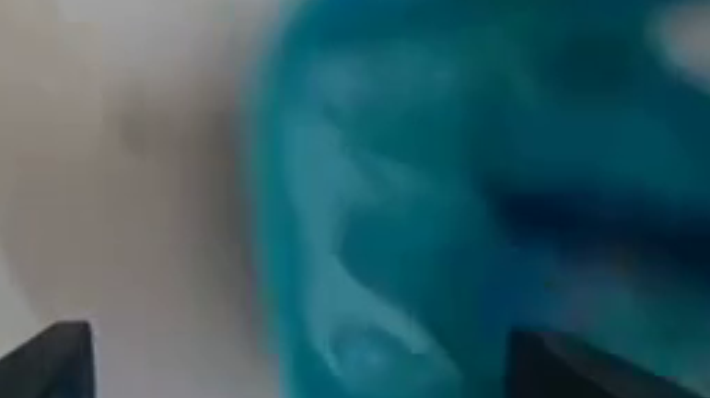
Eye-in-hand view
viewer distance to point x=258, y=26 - 0.268 m
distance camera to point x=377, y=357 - 0.270 m
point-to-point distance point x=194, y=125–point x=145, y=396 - 0.083 m
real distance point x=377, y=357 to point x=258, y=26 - 0.104 m
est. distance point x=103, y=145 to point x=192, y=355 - 0.069 m
